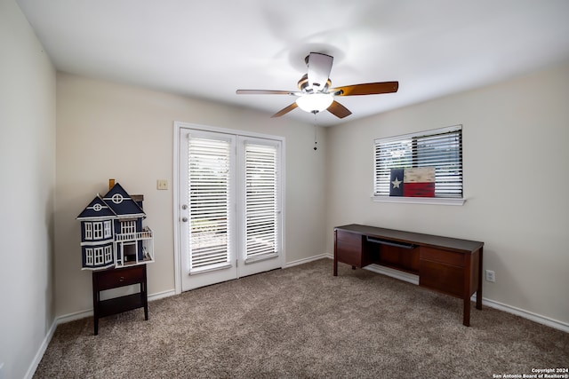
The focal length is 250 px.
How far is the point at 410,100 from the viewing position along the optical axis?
10.2 ft

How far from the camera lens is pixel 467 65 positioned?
2.21 m

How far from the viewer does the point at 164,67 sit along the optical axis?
7.53 feet

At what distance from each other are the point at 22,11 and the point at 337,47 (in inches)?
83.1

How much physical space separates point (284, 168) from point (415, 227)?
2035 mm

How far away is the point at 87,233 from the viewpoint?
2.12 meters

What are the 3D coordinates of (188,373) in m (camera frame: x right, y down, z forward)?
(-0.67, 1.28, 1.72)

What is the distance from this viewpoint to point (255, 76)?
2.49 metres

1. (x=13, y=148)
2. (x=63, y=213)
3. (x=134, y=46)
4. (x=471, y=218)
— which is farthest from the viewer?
(x=471, y=218)

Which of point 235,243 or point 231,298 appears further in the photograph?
point 235,243

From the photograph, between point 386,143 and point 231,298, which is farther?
point 386,143

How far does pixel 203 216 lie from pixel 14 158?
5.90 ft

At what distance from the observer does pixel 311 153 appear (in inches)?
168

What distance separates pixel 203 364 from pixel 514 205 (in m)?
3.21

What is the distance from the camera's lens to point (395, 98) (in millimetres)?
3021

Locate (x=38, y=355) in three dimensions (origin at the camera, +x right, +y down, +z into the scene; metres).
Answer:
(-1.82, 1.23, 1.83)

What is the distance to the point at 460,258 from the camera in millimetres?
2379

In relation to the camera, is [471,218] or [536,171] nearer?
[536,171]

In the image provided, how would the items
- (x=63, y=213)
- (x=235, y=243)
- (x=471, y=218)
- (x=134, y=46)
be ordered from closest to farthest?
(x=134, y=46)
(x=63, y=213)
(x=471, y=218)
(x=235, y=243)

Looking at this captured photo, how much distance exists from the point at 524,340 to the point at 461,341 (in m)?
0.53

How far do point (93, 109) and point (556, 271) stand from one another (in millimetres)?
4708

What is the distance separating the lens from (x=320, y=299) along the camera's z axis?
9.30ft

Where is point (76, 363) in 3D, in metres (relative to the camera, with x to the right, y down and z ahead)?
(-1.54, 1.29, 1.83)
